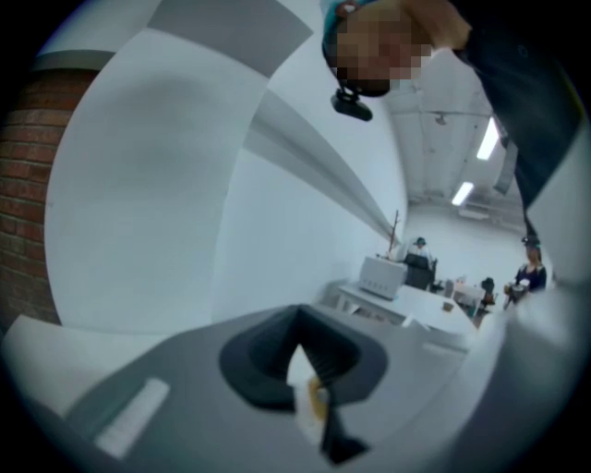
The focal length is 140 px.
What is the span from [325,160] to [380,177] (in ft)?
2.686

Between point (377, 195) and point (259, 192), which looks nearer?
point (259, 192)

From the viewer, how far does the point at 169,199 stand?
20.4 cm

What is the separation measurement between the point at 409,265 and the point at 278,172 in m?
1.980

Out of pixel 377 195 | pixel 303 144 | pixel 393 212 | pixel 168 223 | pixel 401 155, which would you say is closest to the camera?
pixel 168 223

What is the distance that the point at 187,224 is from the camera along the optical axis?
237 millimetres

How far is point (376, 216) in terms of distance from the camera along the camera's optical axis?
1619 millimetres

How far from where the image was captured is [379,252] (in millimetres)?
2228

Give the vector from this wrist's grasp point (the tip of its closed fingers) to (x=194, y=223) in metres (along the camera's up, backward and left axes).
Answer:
(0.079, -0.135, 0.214)

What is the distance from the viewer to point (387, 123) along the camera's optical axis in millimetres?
1262

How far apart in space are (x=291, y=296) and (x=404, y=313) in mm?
668

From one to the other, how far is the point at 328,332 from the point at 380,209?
1496mm

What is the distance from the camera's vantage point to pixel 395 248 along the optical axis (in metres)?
3.698

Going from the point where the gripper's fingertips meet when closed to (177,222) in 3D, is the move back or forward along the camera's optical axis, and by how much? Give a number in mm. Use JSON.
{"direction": "forward", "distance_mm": 112}

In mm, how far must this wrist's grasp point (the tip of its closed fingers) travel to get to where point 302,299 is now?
832

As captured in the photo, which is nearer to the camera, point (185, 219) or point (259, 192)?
point (185, 219)

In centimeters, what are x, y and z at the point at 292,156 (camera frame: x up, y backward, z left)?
(37.1, -59.8, 1.8)

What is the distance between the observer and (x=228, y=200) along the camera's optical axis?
17.59 inches

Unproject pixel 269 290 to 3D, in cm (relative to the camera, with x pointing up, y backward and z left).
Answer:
(-26.7, -64.8, 13.1)

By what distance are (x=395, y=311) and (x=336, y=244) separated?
601 millimetres

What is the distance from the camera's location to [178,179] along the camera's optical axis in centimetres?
20.8

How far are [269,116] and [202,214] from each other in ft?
1.478

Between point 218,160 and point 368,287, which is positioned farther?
point 368,287

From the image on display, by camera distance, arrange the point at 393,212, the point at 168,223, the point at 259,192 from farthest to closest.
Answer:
the point at 393,212 > the point at 259,192 > the point at 168,223

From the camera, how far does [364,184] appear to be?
0.855 meters

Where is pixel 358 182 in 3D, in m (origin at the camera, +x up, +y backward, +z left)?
(0.354, -0.840, -0.414)

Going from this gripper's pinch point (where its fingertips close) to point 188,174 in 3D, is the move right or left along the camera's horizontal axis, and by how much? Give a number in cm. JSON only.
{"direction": "left", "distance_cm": 21.7}
